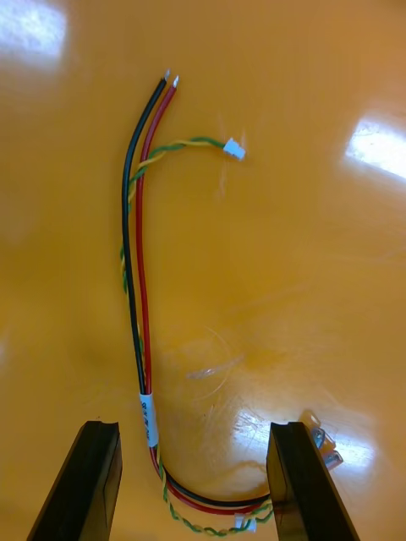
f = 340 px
Query: Can you tell how far the surface at (x=300, y=133) is from the camera, in cm? Use a full sentence.
Result: The photo places the surface at (x=300, y=133) at a depth of 9.7cm.
Query: Can you tell how far the surface at (x=228, y=138) is from the camera, in cm? Use a full sentence.
Result: The photo places the surface at (x=228, y=138) at a depth of 9.8cm.
Query: Can you tell how far the surface at (x=213, y=104) is from the camera, in cm? Use a full sentence.
Result: The photo places the surface at (x=213, y=104) at a depth of 9.5cm.
Query: Can you tell how far the surface at (x=190, y=152) is from the camera, in cm? Use a full sentence.
Result: The photo places the surface at (x=190, y=152) at a depth of 9.9cm.
Query: Can you tell how far the surface at (x=245, y=464) is from the camera, in cm? Use a full sentence.
Result: The photo places the surface at (x=245, y=464) at a depth of 13.4cm.
Query: Can you tell how far the surface at (x=374, y=170) is from the camera, in cm? Use a full sentence.
Result: The photo places the surface at (x=374, y=170) at a depth of 10.0cm.
